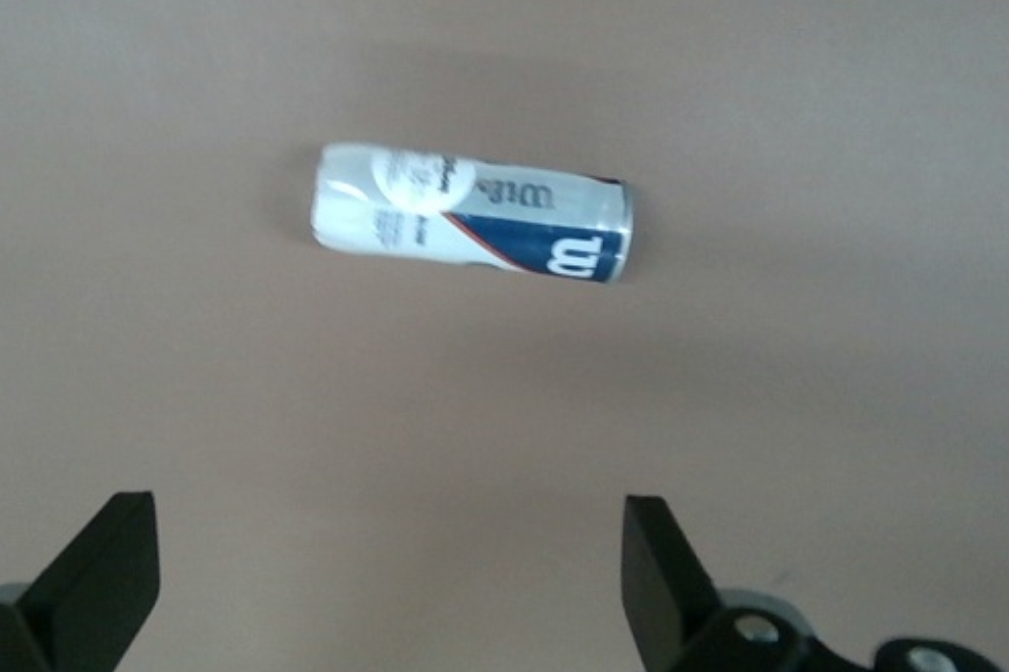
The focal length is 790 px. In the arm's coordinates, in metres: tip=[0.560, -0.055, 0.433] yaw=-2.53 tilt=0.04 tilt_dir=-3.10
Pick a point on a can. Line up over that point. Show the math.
Can: at (385, 201)
Spot straight below the gripper: (407, 260)
Offset right in the image ≈ -0.012 m
Offset up in the image ≈ 0.050 m
Image right, in the arm's axes = (cos(yaw), sin(yaw)) = (cos(-2.53), sin(-2.53)) = (-0.819, -0.574)
Image up, in the arm's axes = (-sin(yaw), cos(yaw)) = (0.574, -0.819)
Move = offset right × image right + offset up × image up = -0.012 × (-0.819, -0.574) + 0.050 × (0.574, -0.819) = (0.039, -0.034) m
New position = tip + move = (0.560, -0.055) + (0.039, -0.034) = (0.599, -0.089) m
Distance to move = √(0.039² + (-0.034)²) = 0.052 m
Lined up before the move (within 0.02 m)? 0.052 ≥ 0.02, so no
